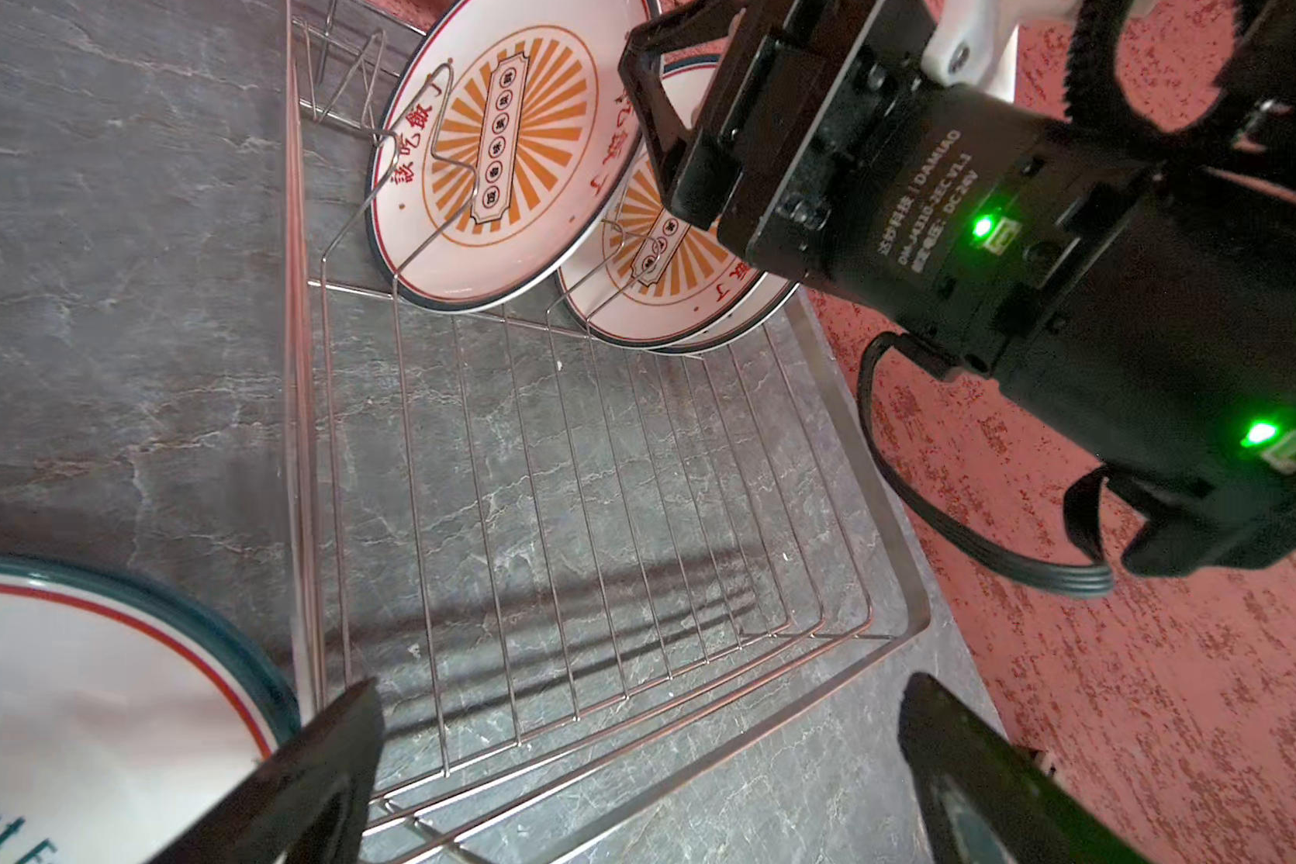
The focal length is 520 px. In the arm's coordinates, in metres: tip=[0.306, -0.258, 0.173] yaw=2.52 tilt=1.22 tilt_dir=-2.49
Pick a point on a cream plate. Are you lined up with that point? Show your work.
Cream plate: at (671, 283)
Going straight down, the gripper lands at: (359, 775)
Error right in the image ≈ 0.085 m
Error up in the image ≈ 0.238 m
Image right, in the arm's axes = (cos(yaw), sin(yaw)) = (cos(2.52), sin(2.52)) = (-0.813, 0.582)
Image up, in the arm's axes = (-sin(yaw), cos(yaw)) = (-0.582, -0.813)
Move = error right × image right + error up × image up = 0.085 × (-0.813, 0.582) + 0.238 × (-0.582, -0.813) = (-0.208, -0.144) m
Target = tip + move = (0.306, -0.258) + (-0.208, -0.144) = (0.098, -0.402) m
Distance to move = √((-0.208)² + (-0.144)²) = 0.253 m
Lined up (within 0.02 m)? 0.253 ≥ 0.02, so no
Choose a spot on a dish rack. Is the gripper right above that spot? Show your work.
Dish rack: at (603, 554)
Going straight down, the gripper lands at: (359, 775)
Error right in the image ≈ 0.104 m
Error up in the image ≈ 0.106 m
Image right, in the arm's axes = (cos(yaw), sin(yaw)) = (cos(2.52), sin(2.52)) = (-0.813, 0.582)
Image up, in the arm's axes = (-sin(yaw), cos(yaw)) = (-0.582, -0.813)
Move = error right × image right + error up × image up = 0.104 × (-0.813, 0.582) + 0.106 × (-0.582, -0.813) = (-0.146, -0.026) m
Target = tip + move = (0.306, -0.258) + (-0.146, -0.026) = (0.160, -0.284) m
Distance to move = √((-0.146)² + (-0.026)²) = 0.148 m
Lined up (within 0.02 m)? 0.148 ≥ 0.02, so no
